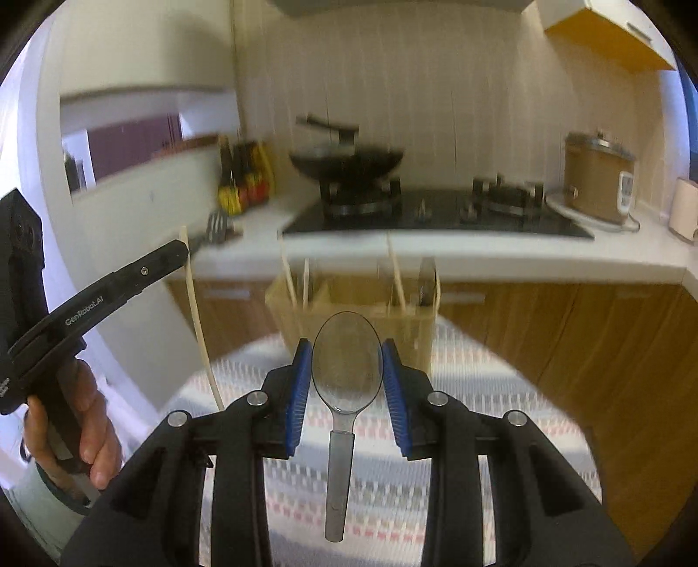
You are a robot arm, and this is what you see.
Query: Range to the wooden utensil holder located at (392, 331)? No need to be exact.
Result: Along the camera's viewing axis, the wooden utensil holder located at (392, 331) is 26 centimeters out.
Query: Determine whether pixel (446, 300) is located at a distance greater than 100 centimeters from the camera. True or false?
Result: false
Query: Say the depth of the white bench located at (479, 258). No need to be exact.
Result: From the lens, the white bench located at (479, 258) is about 40 centimeters away.
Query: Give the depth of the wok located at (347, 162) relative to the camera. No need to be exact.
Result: The z-distance from the camera to the wok located at (347, 162) is 54 centimeters.
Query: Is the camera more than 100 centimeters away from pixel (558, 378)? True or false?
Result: false
